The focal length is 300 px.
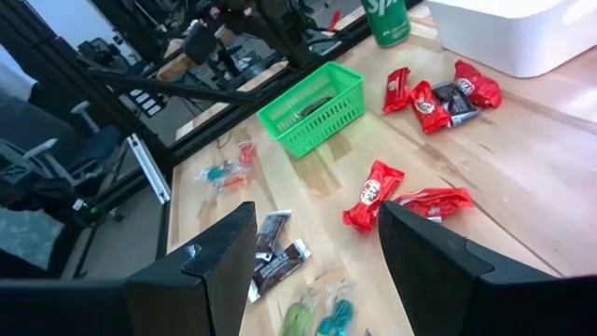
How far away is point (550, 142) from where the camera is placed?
28.0cm

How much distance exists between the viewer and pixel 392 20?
512 millimetres

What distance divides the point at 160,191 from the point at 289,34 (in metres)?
0.39

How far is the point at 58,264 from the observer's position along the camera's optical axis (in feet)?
7.47

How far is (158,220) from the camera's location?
21.03 inches

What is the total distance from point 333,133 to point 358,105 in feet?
0.17

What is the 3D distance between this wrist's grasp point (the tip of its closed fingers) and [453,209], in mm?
210

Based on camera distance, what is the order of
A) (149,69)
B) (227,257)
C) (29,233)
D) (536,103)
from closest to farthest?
1. (227,257)
2. (536,103)
3. (149,69)
4. (29,233)

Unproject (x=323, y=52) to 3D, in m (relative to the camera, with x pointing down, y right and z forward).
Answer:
(-0.232, 0.056, 0.626)

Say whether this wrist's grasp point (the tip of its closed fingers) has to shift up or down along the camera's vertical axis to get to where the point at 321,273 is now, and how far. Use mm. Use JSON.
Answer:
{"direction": "down", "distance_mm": 91}

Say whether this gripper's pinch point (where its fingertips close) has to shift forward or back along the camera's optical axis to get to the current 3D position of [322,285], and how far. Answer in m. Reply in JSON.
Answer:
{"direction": "forward", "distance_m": 0.185}

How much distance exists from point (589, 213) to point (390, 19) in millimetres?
405

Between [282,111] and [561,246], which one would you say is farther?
[282,111]

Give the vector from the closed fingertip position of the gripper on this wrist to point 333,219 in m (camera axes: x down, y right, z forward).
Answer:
(0.043, 0.032, 0.235)

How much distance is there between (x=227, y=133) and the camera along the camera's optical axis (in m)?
0.64

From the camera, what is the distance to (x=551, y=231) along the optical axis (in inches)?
9.11

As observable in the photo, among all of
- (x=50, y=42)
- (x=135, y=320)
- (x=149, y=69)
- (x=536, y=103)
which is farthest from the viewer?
(x=149, y=69)

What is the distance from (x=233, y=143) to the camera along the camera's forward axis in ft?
1.95

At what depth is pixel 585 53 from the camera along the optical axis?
329 mm

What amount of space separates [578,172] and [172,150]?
2.173ft

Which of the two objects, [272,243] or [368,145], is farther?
[368,145]

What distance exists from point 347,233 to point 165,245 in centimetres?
29.8

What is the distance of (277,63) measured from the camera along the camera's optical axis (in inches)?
29.68

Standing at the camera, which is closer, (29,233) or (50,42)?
(50,42)

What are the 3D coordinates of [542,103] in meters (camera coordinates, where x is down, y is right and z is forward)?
(-0.065, 0.257, 0.313)

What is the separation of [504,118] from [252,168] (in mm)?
348

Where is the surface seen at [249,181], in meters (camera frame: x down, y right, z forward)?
(0.026, -0.073, 0.478)
